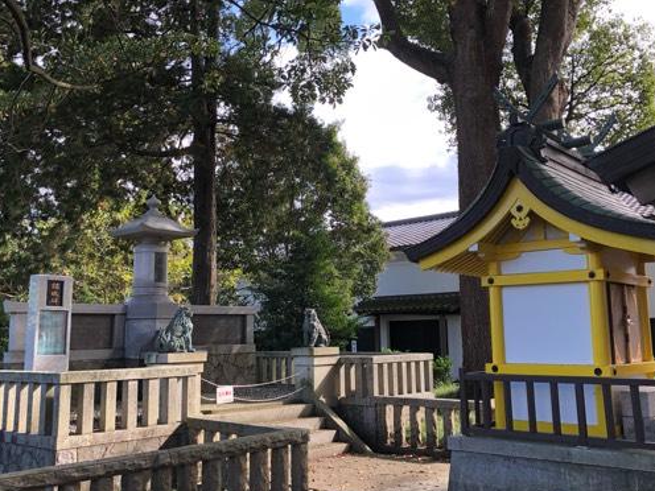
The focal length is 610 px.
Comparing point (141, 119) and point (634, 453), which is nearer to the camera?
point (634, 453)

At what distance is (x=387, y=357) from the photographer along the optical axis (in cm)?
1184

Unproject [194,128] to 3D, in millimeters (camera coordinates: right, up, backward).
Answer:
(-3525, 3109, -16314)

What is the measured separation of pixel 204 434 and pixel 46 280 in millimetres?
4334

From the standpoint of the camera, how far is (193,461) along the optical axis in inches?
232

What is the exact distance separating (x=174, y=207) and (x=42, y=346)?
928cm

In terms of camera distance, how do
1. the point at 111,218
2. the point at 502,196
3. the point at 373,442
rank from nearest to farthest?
the point at 502,196
the point at 373,442
the point at 111,218

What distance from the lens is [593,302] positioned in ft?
19.8

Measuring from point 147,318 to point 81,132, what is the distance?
4761mm

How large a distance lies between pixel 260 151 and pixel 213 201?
1943 millimetres

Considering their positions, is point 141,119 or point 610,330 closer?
point 610,330

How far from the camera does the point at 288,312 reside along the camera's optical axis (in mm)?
15702

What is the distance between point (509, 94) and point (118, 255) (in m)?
14.3

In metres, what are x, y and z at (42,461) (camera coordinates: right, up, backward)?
(-3.56, -2.70, -7.82)

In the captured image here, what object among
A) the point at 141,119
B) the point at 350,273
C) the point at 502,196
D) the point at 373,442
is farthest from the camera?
the point at 350,273

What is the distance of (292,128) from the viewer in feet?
52.8

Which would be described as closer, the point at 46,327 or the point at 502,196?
the point at 502,196

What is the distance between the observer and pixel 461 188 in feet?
36.3

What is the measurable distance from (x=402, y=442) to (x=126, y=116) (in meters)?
10.2

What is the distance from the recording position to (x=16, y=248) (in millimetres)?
19030

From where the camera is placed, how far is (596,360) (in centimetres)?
597

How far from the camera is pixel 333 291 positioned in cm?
1581

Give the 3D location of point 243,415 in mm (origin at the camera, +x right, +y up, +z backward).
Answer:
(-1323, -2680, -9799)
